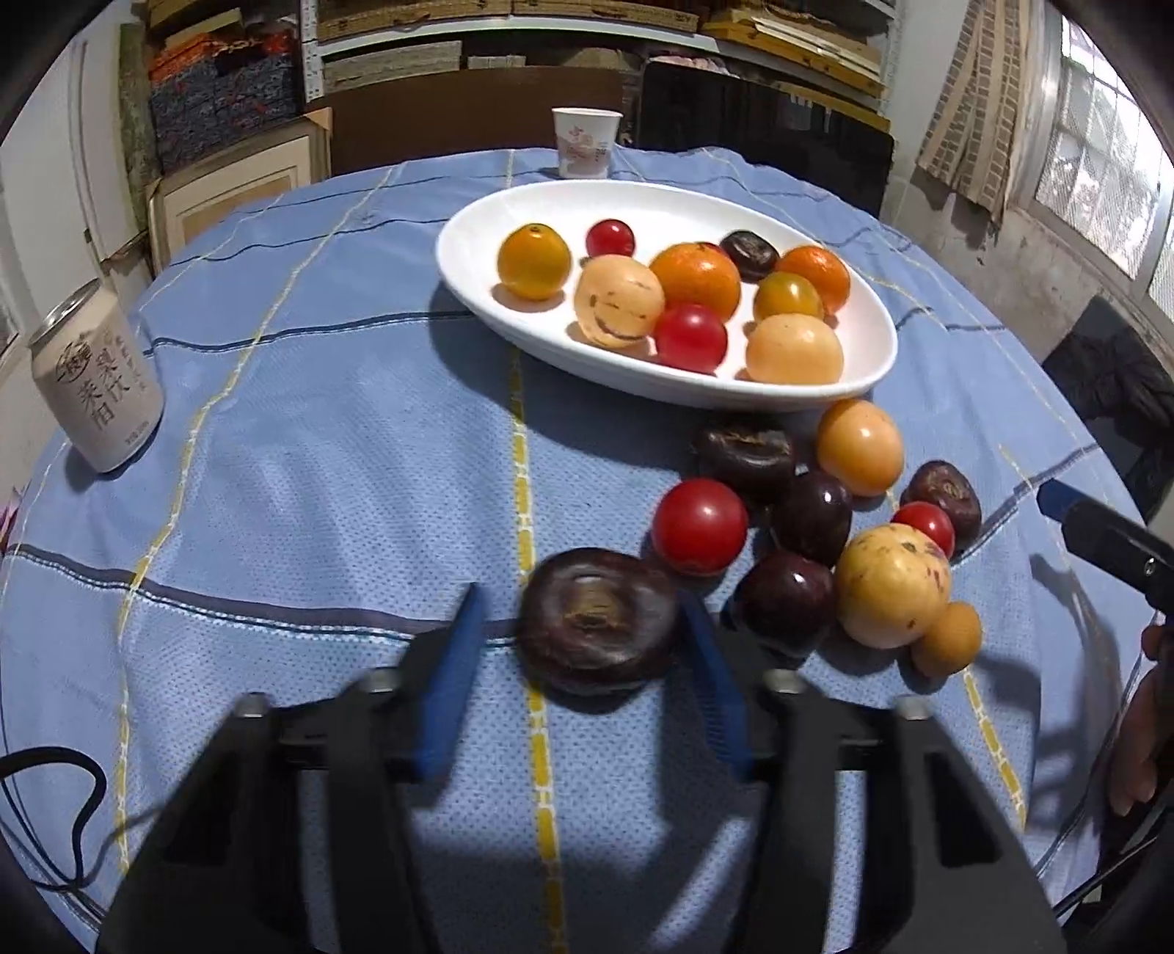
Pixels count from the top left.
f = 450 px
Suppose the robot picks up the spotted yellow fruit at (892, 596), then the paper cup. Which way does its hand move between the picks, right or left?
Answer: Left.
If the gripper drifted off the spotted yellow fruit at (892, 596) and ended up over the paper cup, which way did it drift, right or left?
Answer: Left.
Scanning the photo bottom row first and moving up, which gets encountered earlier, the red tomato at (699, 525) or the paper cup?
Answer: The red tomato.
